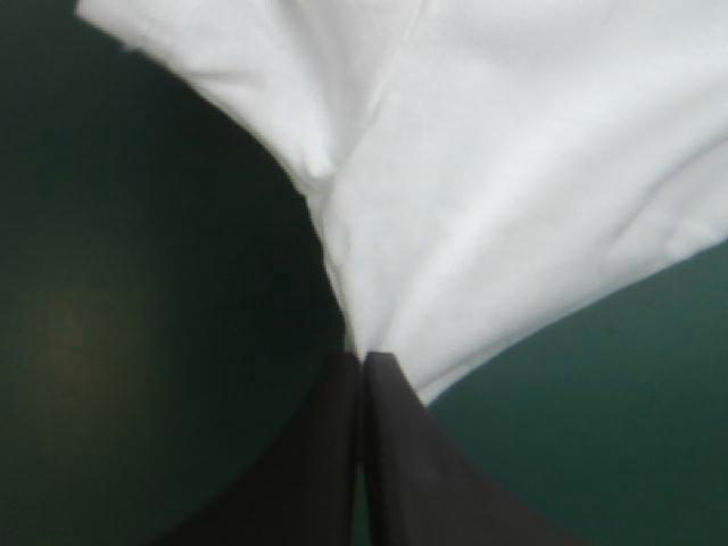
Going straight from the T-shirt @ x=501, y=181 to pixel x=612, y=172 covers 3.4 centimetres.
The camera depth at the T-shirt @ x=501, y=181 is 16.1 centimetres.
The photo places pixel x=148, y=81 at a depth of 17.6 centimetres.
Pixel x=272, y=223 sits 18.1 centimetres from the camera.
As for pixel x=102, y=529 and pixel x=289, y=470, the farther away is pixel x=102, y=529.
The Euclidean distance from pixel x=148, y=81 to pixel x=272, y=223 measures 5.8 centimetres.
